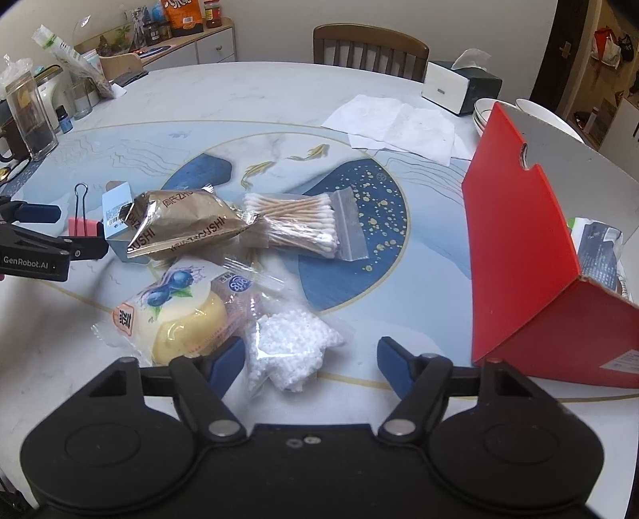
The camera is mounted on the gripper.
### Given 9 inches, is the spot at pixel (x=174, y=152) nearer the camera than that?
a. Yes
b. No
b. No

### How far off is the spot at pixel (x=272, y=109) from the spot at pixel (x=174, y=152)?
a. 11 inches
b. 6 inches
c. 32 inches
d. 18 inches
b. 6 inches

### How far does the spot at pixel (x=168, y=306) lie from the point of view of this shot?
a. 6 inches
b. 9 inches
a. 6 inches

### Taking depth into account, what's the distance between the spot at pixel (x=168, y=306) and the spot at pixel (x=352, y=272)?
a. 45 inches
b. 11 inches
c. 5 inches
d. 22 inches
c. 5 inches

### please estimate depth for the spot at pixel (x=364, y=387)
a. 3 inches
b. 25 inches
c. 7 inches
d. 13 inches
c. 7 inches

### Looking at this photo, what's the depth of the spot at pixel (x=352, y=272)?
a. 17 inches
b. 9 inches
b. 9 inches

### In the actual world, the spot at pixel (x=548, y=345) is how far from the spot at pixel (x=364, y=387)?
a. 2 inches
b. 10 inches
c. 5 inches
c. 5 inches

